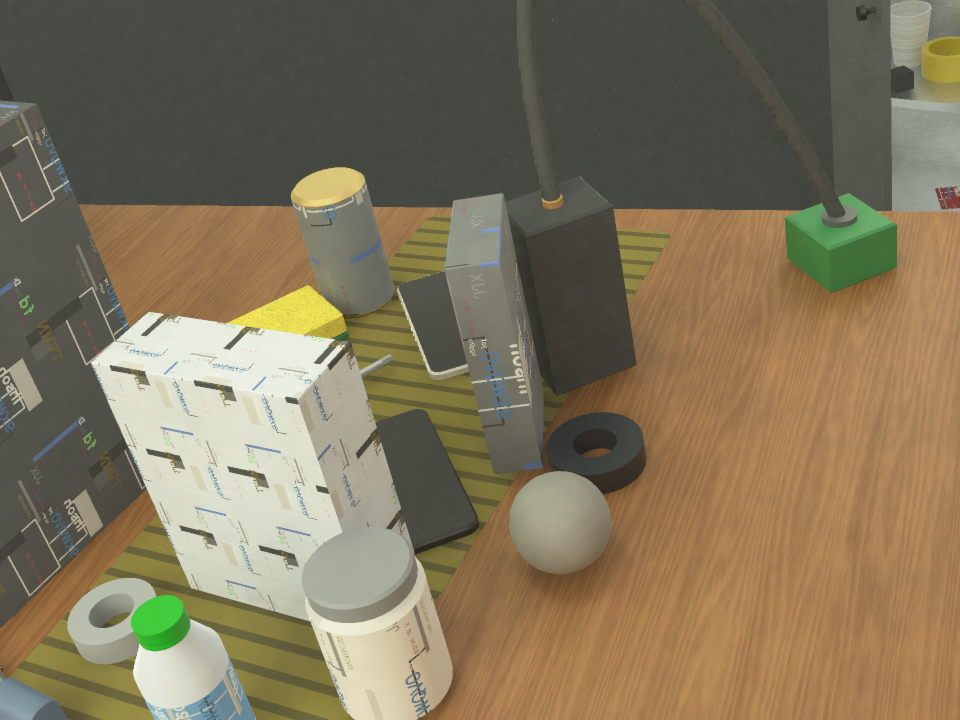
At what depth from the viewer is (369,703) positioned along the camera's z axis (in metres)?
0.753

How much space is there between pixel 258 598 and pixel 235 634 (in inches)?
1.10

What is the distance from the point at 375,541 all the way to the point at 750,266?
0.498 metres

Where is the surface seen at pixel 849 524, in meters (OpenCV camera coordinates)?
(0.240, 0.107, 0.836)

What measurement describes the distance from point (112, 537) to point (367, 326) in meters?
0.298

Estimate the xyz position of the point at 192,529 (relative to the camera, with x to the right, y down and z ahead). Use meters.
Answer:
(-0.192, 0.113, 0.856)

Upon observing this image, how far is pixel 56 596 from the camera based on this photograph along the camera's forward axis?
36.50 inches

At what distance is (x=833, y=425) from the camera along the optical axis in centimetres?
91.7

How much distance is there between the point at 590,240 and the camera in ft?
3.097

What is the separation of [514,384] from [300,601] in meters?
0.207

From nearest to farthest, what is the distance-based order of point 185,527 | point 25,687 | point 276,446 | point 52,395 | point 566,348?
point 276,446, point 25,687, point 185,527, point 52,395, point 566,348

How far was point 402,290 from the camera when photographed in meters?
1.167

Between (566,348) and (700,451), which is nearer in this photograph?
(700,451)

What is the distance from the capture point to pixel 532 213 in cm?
94.7

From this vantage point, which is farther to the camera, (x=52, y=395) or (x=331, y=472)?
(x=52, y=395)

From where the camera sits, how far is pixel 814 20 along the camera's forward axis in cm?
340.4

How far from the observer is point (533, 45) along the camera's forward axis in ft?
3.062
